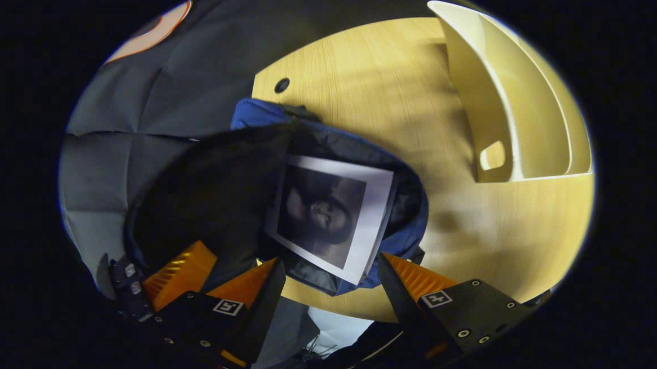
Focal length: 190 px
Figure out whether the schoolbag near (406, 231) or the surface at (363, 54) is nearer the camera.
It looks like the schoolbag near (406, 231) is nearer.
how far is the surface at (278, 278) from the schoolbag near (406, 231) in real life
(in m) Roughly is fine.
About 0.18 metres apart.
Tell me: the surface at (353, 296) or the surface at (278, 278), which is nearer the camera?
The surface at (278, 278) is the nearer one.
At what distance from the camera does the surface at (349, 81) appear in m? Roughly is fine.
About 0.31 metres from the camera.
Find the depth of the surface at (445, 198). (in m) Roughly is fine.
Maybe 0.23 metres.
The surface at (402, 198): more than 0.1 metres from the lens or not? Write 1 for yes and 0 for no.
1
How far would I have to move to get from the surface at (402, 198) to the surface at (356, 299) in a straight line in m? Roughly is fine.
I get 0.26 metres.
